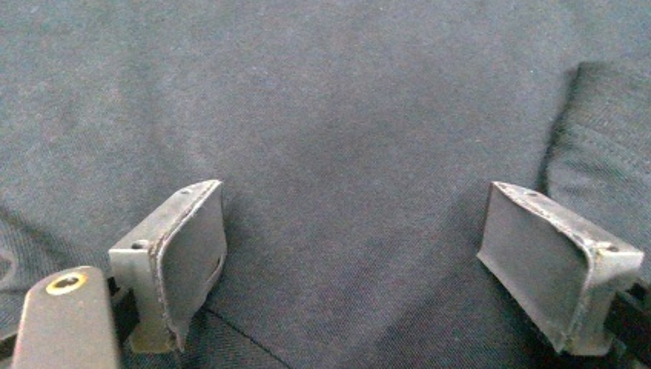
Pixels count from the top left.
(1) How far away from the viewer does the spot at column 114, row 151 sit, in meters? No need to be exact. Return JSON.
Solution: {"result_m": 0.14}
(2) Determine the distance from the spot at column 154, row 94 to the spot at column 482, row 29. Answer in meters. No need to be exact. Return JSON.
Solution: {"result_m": 0.16}
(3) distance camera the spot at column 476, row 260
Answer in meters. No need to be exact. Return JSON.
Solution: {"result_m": 0.11}
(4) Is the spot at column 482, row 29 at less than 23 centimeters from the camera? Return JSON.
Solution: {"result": true}
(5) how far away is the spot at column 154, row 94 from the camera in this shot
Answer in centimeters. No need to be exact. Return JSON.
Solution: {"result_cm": 15}
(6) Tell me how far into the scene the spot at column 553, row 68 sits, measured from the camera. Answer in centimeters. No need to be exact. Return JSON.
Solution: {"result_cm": 16}
